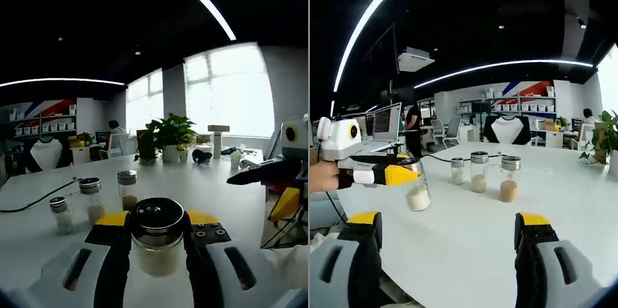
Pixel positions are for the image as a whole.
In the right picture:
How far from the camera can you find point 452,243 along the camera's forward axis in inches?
8.74

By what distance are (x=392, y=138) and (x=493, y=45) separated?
3300 millimetres

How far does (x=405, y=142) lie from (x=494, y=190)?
1.990 metres

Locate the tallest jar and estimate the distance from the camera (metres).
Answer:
[509, 179], 0.338 metres

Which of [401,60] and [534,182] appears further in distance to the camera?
[401,60]

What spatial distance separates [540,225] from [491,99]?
17.740 ft

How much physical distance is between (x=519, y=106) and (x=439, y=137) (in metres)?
3.076

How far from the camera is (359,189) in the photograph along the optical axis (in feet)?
1.320

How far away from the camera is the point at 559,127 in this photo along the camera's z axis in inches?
88.27

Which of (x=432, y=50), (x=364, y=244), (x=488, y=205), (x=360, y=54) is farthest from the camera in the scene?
(x=432, y=50)

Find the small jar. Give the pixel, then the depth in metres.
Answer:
(456, 171), 0.458 metres

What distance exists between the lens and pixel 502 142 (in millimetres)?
1230

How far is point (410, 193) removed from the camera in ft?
0.648

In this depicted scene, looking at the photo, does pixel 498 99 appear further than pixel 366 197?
Yes

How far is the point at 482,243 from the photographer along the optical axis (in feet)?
0.729

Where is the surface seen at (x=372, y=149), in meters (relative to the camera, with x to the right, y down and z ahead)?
(-0.484, -0.026, 0.603)

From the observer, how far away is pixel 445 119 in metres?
5.681

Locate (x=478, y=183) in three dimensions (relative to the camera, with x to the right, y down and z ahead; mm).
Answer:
(45, 89, 407)

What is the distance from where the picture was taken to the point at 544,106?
12.605 ft
